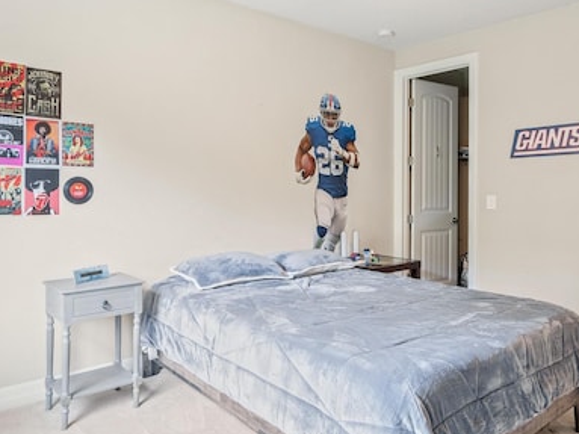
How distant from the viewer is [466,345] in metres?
1.94

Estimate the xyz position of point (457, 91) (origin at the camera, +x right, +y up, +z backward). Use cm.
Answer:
(187, 141, -536)

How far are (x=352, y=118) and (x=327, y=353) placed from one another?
2.94 m

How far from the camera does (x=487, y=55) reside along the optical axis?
4.09m

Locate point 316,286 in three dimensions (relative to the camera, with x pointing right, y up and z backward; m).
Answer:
(0.17, -0.43, -3.06)

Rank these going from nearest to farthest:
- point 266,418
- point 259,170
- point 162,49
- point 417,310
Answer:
point 266,418 → point 417,310 → point 162,49 → point 259,170

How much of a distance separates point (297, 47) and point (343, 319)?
2505 mm

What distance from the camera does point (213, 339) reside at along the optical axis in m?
2.41

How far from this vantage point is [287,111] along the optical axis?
3916 millimetres

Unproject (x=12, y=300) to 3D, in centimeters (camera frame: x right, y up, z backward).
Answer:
(-151, -45, -261)

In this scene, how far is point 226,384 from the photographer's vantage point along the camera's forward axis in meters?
2.31

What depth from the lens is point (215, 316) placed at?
2466 millimetres

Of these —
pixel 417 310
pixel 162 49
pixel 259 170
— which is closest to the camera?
pixel 417 310

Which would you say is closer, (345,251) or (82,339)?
(82,339)

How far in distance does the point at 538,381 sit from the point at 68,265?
2.46 metres

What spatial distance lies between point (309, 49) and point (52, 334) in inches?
114

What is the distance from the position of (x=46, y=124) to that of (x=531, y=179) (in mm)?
3561

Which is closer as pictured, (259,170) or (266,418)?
(266,418)

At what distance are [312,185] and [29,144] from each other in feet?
7.34

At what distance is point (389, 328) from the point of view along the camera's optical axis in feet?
7.02

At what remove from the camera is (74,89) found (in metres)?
2.77

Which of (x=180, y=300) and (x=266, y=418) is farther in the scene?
(x=180, y=300)

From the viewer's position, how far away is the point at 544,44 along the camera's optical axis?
3753 mm
